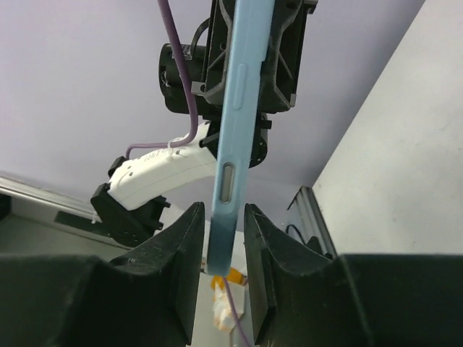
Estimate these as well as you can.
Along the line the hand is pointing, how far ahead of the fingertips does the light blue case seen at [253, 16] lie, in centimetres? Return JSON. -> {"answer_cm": 3.2}
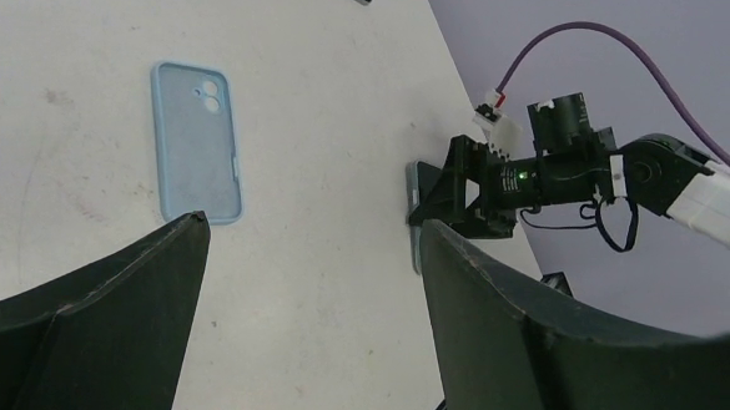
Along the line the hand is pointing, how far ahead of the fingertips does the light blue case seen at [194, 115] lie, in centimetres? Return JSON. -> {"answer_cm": 24.7}
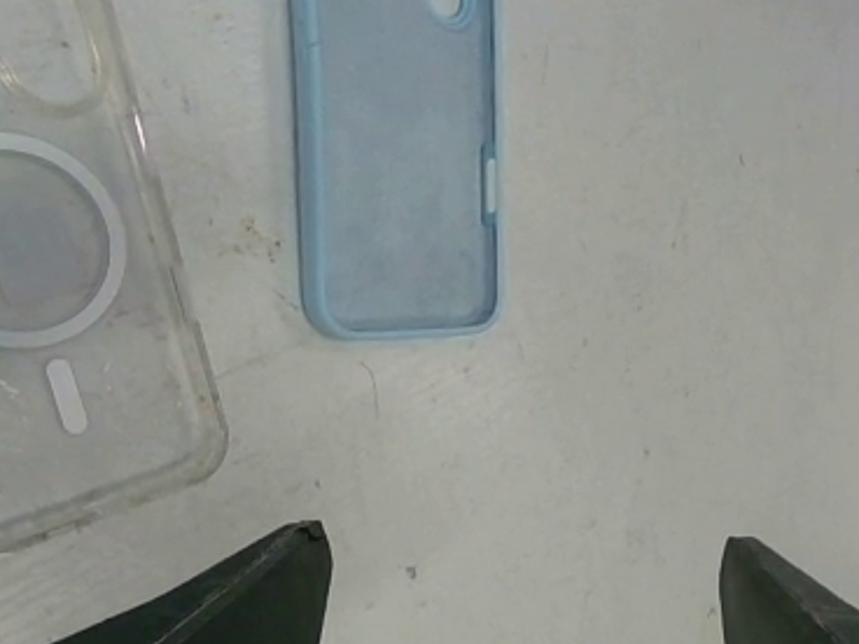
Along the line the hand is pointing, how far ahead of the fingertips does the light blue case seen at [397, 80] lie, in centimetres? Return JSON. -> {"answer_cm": 20.7}
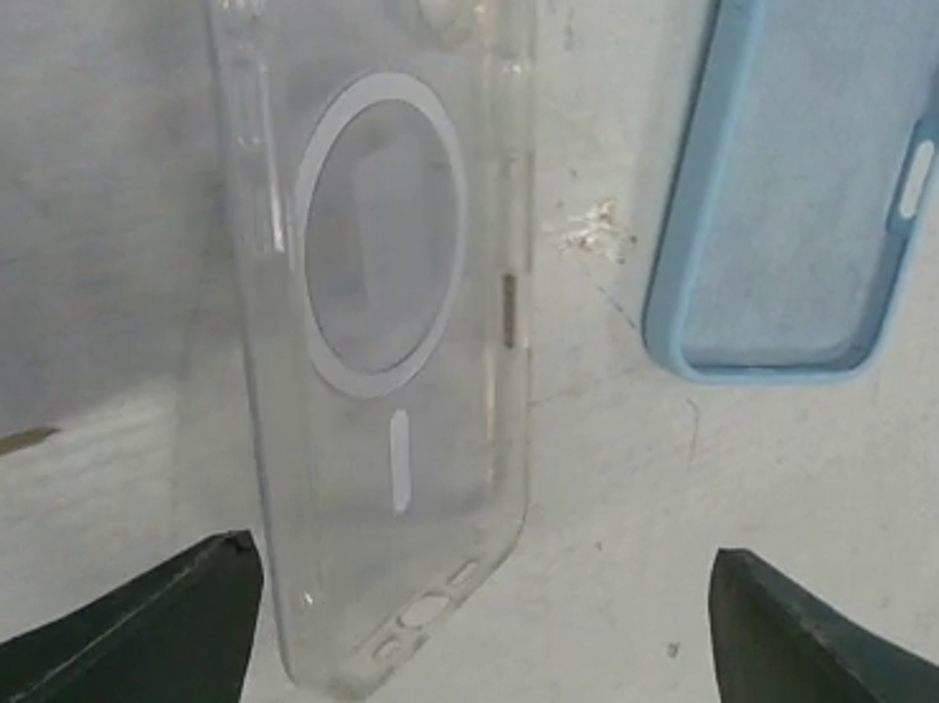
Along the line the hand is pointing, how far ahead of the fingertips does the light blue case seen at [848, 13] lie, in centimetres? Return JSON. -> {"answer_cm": 14.2}
